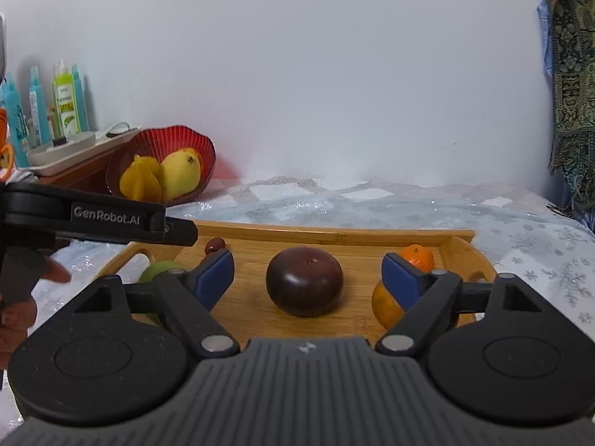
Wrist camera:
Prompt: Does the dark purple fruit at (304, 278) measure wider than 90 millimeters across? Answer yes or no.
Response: no

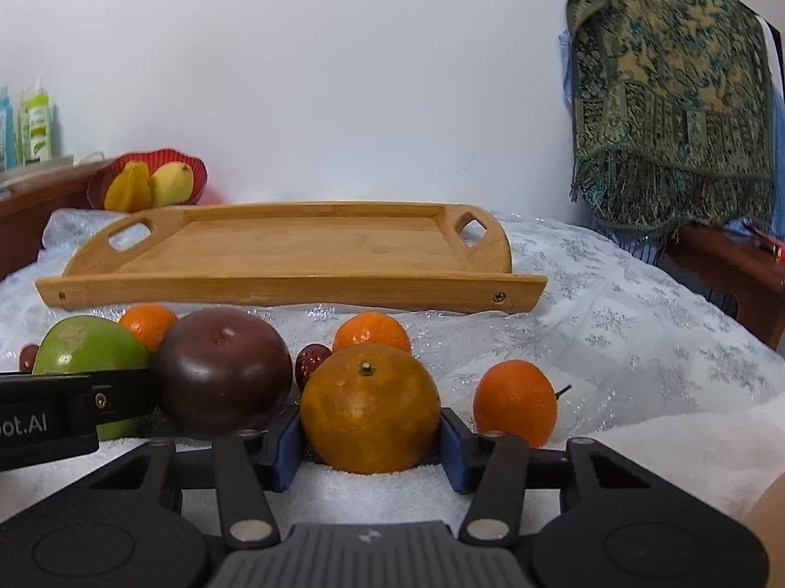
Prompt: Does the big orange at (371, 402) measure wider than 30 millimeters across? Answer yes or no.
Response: yes

